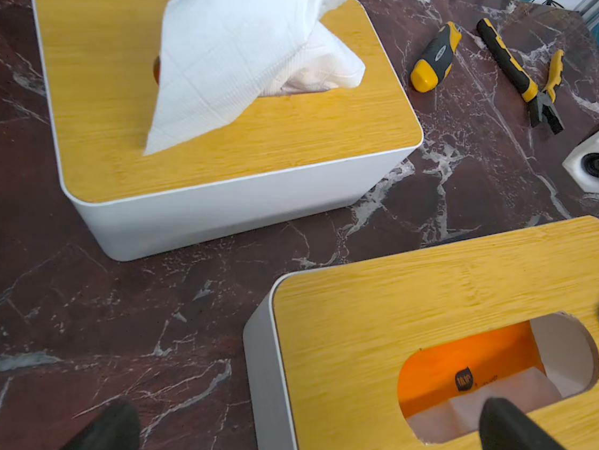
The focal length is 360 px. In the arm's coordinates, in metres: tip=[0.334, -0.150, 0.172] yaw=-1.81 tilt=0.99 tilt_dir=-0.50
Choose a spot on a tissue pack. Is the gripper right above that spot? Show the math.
Tissue pack: at (479, 363)
Where the gripper would land: (219, 410)
Error right in the picture ≈ 0.132 m
Error up in the picture ≈ 0.022 m
Picture right, in the arm's axes = (cos(yaw), sin(yaw)) = (cos(-1.81), sin(-1.81)) = (-0.237, -0.972)
Picture up, in the arm's axes = (-sin(yaw), cos(yaw)) = (0.972, -0.237)
Move = error right * picture right + error up * picture up = 0.132 * (-0.237, -0.972) + 0.022 * (0.972, -0.237) = (-0.010, -0.134) m
Goal = tip + move = (0.334, -0.150) + (-0.010, -0.134) = (0.324, -0.284) m
Distance to move = sqrt((-0.010)^2 + (-0.134)^2) = 0.134 m
Lined up (within 0.02 m)? 0.134 >= 0.02, so no
